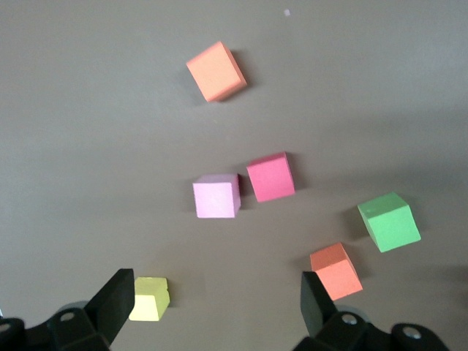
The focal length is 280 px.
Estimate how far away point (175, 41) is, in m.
0.46
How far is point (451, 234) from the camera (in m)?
0.47
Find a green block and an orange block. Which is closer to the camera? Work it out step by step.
Green block: pixel (387, 216), depth: about 41.8 cm
Orange block: pixel (330, 262), depth: about 46.2 cm
Depths: 41.8 < 46.2
Closer to the camera: green block
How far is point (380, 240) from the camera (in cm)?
43.0
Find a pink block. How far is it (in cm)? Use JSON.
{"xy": [216, 194], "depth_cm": 45.5}
